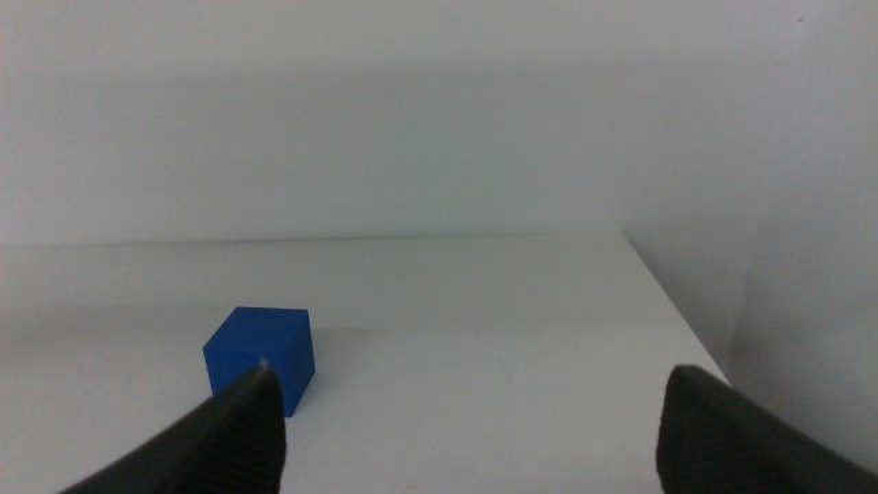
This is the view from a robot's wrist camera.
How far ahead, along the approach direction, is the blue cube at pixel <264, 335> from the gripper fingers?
Still 9.8 inches.
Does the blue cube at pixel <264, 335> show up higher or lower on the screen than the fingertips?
The blue cube at pixel <264, 335> is higher in the photo.
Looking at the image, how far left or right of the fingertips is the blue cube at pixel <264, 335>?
From here, 4.7 inches left.
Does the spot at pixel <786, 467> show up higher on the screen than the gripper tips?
No.
